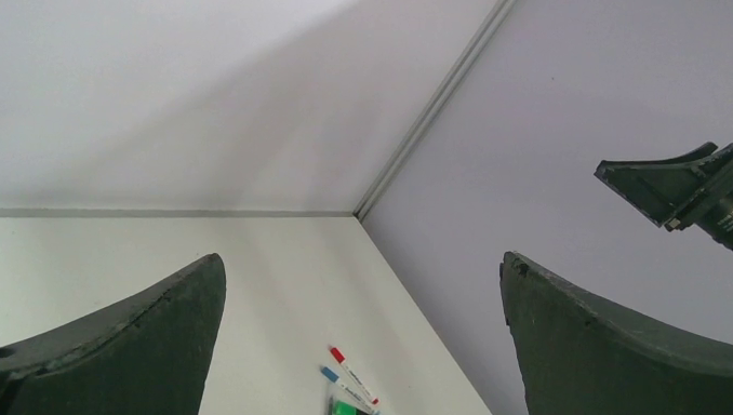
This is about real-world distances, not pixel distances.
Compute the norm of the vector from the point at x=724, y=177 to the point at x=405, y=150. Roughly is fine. 0.78m
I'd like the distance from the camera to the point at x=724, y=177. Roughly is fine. 0.43m
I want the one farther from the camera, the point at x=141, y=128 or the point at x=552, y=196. the point at x=552, y=196
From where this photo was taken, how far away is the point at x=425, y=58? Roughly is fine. 0.99m
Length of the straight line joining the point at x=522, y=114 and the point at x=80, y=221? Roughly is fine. 0.86m
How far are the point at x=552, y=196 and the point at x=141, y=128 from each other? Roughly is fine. 0.77m
